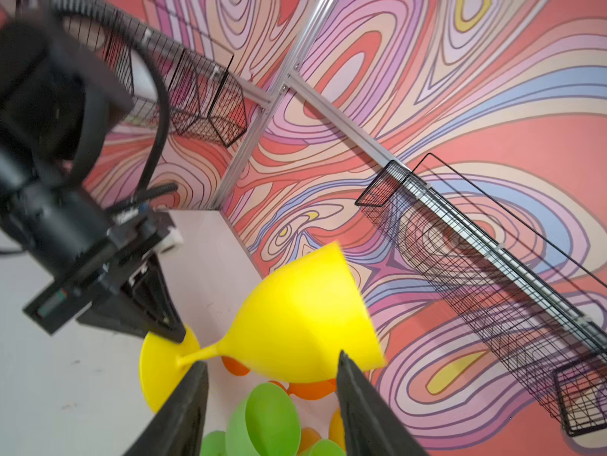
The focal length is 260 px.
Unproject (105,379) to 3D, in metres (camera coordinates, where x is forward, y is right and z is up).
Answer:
(0.360, -0.311, -0.223)

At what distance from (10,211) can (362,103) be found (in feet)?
2.19

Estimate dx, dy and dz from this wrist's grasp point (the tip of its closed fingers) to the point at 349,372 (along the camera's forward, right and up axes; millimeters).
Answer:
(-8, 29, 7)

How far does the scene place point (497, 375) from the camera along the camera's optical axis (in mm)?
532

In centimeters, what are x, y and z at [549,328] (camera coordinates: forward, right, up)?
(49.7, 41.0, -15.9)

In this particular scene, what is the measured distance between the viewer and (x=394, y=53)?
611mm

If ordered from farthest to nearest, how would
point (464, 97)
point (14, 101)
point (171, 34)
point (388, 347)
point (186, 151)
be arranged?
point (186, 151), point (388, 347), point (464, 97), point (171, 34), point (14, 101)

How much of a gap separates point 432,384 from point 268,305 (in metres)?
0.57

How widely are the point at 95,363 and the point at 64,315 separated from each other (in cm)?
29.0

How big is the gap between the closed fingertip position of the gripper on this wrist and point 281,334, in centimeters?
7.6

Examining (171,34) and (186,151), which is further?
(186,151)

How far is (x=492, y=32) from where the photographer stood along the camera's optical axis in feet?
1.73

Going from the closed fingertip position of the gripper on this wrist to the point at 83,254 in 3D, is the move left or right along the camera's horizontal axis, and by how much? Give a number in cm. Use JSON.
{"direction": "left", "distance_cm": 14.3}

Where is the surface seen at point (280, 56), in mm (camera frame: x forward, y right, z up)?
(685, -66, 432)

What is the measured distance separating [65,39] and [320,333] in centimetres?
23.6

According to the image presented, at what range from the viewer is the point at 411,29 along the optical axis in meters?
0.59

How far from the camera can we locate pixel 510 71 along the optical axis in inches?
20.36

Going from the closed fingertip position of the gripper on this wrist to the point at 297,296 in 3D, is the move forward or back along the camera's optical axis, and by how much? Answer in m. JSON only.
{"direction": "forward", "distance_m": 0.075}

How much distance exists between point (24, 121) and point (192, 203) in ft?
2.39

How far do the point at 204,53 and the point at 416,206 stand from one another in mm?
566

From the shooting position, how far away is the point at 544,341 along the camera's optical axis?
19.69 inches

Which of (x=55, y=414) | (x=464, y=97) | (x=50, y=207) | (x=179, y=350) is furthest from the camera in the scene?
(x=464, y=97)

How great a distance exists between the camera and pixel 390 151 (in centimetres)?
62.2

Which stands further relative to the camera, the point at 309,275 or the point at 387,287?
the point at 387,287

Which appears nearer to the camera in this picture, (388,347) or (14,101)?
(14,101)

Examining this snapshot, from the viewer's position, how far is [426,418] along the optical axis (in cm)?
59.2

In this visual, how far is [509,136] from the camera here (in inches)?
20.44
